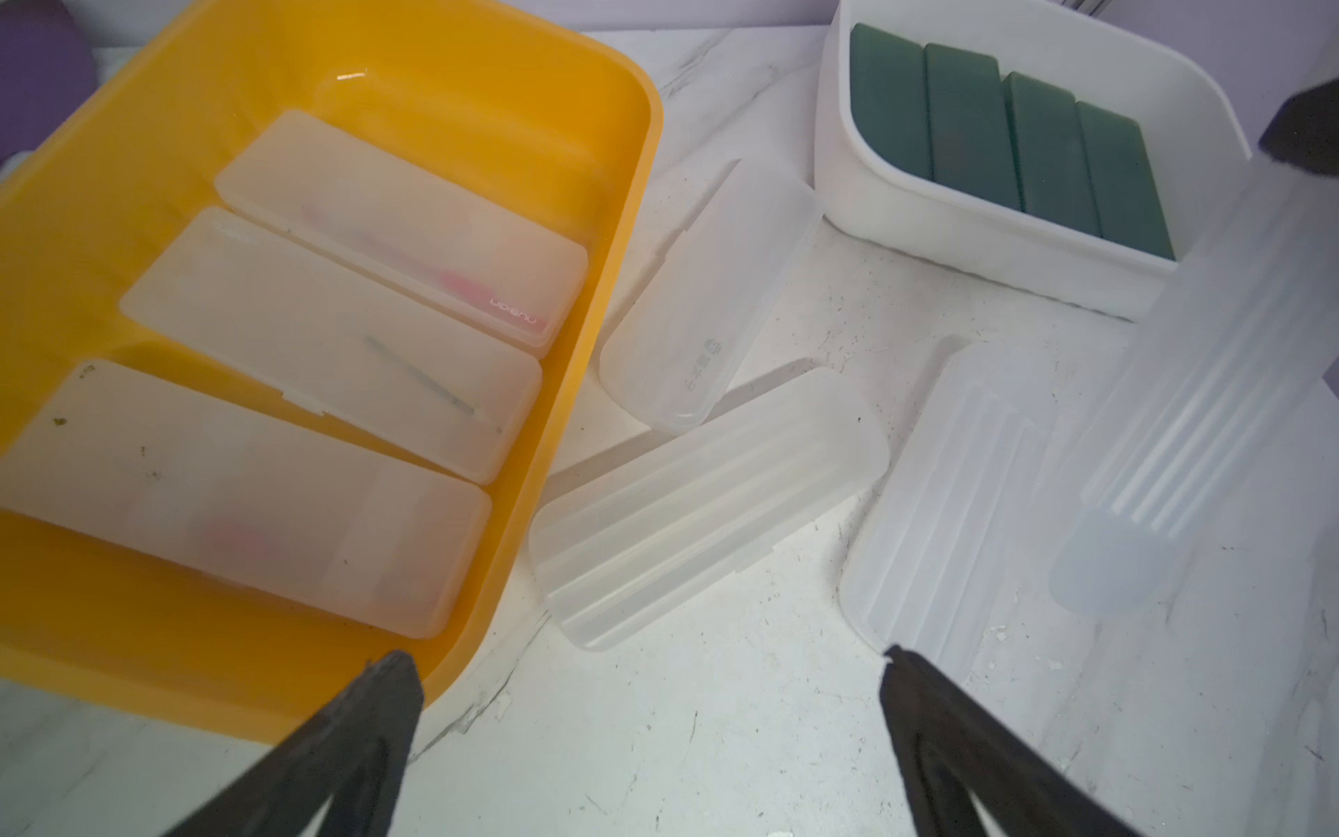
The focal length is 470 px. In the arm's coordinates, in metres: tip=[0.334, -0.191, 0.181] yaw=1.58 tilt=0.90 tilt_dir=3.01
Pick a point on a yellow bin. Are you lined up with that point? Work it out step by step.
Yellow bin: at (499, 100)
Going straight down, the gripper lands at: (604, 654)
Error right in the picture ≈ -0.090 m
Error up in the picture ≈ 0.326 m
Picture right, in the arm's axes = (cos(yaw), sin(yaw)) = (cos(1.58), sin(1.58)) = (-0.009, 1.000)
Picture up, in the arm's axes = (-sin(yaw), cos(yaw)) = (-1.000, -0.009)
Move = error right × picture right + error up × picture up = -0.090 × (-0.009, 1.000) + 0.326 × (-1.000, -0.009) = (-0.325, -0.093) m
New position = tip + move = (0.334, -0.191) + (-0.325, -0.093) = (0.009, -0.284) m
Distance to move = √((-0.325)² + (-0.093)²) = 0.338 m
Lined up (within 0.02 m)? 0.338 ≥ 0.02, so no
